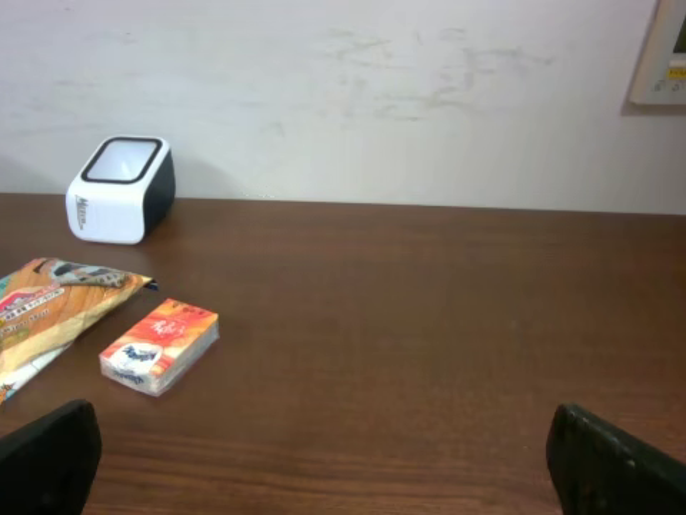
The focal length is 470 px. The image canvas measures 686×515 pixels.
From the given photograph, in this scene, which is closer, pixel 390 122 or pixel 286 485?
pixel 286 485

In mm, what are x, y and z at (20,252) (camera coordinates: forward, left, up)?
(483, 350, 5)

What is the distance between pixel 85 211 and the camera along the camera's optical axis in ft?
1.604

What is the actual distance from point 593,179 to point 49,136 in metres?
0.725

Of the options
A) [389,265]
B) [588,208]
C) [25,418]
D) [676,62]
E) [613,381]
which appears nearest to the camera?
[25,418]

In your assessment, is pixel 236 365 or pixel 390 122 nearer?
pixel 236 365

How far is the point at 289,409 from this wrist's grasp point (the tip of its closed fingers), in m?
0.235

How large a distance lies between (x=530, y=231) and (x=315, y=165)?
0.284 metres

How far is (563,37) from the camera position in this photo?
543 mm

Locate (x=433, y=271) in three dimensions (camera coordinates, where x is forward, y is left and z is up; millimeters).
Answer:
(485, -93, -14)

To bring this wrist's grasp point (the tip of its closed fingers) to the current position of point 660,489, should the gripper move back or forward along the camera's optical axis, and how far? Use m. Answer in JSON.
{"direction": "back", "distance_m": 0.028}

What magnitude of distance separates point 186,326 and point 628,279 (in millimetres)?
436

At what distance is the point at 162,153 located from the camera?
1.760ft

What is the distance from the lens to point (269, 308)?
41.7cm

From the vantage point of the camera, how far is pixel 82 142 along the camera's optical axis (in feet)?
1.968

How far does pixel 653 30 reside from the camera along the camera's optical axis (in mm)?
537

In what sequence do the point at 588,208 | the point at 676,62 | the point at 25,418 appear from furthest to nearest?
the point at 588,208
the point at 676,62
the point at 25,418

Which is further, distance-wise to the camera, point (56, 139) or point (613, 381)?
point (56, 139)

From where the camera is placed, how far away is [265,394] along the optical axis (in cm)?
32.8

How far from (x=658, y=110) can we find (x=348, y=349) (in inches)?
19.89

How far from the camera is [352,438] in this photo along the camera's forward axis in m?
0.298

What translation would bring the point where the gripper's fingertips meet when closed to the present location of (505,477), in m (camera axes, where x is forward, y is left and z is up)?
(0.185, -0.101, -0.096)

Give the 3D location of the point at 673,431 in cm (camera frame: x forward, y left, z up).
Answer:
(31.8, -22.0, -11.6)

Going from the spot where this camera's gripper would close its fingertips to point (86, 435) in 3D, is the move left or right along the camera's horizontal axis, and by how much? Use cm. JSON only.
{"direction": "left", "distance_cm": 4.6}

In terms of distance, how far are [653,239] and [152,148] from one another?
612 millimetres

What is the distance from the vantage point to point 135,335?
334 millimetres

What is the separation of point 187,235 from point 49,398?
255mm
